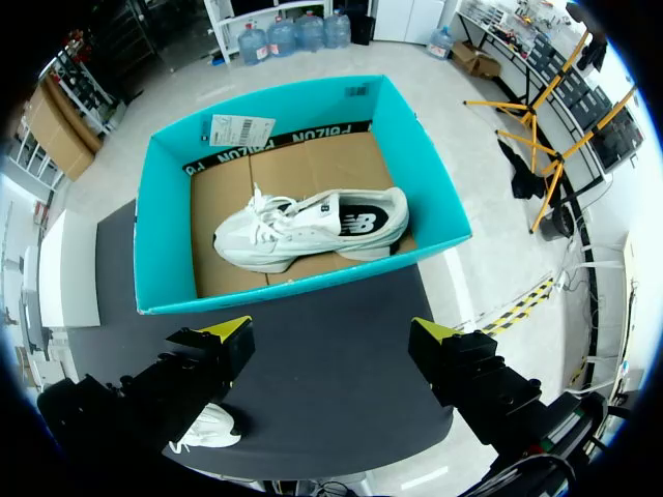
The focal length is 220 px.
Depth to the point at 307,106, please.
Approximately 30.9 cm.
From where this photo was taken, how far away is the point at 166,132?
Its depth is about 24.8 cm.
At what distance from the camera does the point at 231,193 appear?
I'd say 37.4 cm.
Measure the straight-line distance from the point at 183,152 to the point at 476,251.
It's about 145.2 cm.
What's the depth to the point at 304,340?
It's 32.3 cm away.
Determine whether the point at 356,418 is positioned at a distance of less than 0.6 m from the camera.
Yep.
